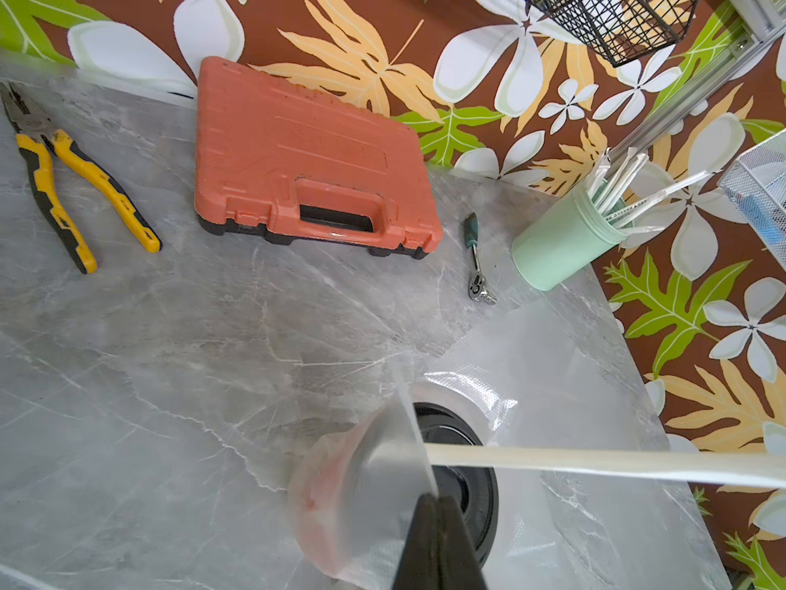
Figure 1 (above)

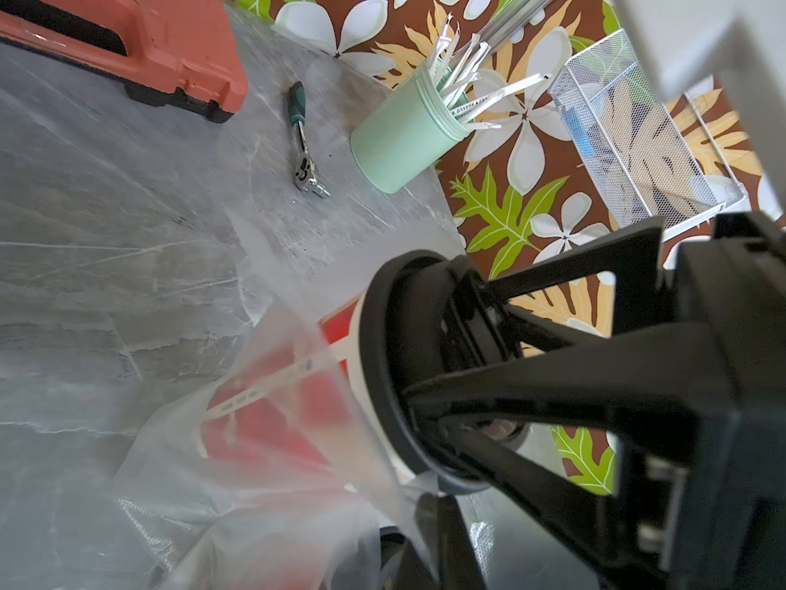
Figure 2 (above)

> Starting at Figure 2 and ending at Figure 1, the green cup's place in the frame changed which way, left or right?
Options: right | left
right
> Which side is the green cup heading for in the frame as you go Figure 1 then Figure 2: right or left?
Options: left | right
left
